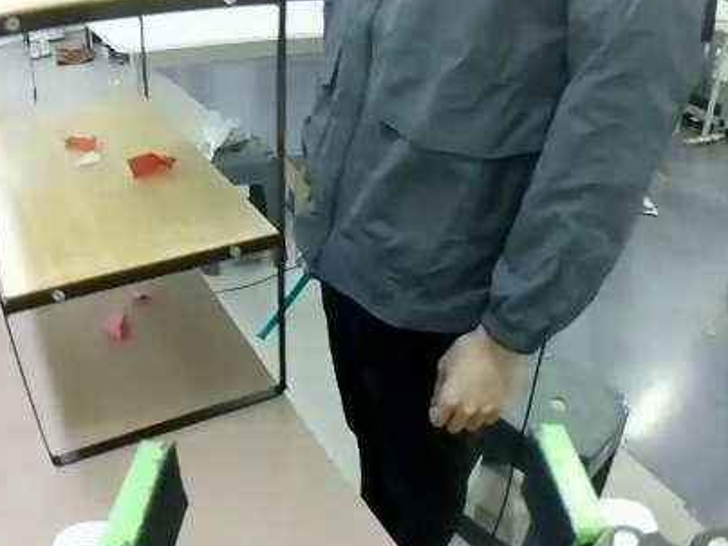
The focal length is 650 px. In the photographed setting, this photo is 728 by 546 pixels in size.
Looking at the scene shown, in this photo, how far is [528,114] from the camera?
0.565m

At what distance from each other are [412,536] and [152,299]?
2.056 feet

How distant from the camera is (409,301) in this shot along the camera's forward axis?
68.3 cm

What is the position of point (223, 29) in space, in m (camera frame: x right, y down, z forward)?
(-0.450, -0.787, 1.972)

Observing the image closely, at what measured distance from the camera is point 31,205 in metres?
0.491

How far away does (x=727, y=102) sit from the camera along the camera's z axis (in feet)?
14.539

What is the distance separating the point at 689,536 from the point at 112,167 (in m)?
1.541

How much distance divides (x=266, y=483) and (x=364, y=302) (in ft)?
0.911

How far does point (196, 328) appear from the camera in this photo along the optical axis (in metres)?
0.633

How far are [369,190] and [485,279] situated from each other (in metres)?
0.149

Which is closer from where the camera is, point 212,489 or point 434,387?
point 212,489

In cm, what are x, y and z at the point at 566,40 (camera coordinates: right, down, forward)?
(17.6, -19.8, 51.7)

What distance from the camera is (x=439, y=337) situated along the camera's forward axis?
74.2 cm

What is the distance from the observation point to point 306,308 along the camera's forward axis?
222.3 cm

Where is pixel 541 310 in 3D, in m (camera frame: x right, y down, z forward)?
(0.159, 0.033, 0.571)

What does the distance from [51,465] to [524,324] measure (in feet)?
1.405

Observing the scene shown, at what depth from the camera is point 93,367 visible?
0.566m

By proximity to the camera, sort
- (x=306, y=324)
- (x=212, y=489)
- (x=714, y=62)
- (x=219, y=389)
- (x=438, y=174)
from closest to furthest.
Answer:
(x=212, y=489), (x=219, y=389), (x=438, y=174), (x=306, y=324), (x=714, y=62)

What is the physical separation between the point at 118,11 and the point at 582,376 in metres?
1.218

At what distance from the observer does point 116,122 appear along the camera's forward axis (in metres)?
0.666

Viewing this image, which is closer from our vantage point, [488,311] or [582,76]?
[582,76]

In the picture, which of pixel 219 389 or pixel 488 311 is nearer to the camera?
pixel 219 389

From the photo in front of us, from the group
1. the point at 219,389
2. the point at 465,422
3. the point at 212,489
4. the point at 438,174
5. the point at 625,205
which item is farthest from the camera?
the point at 465,422
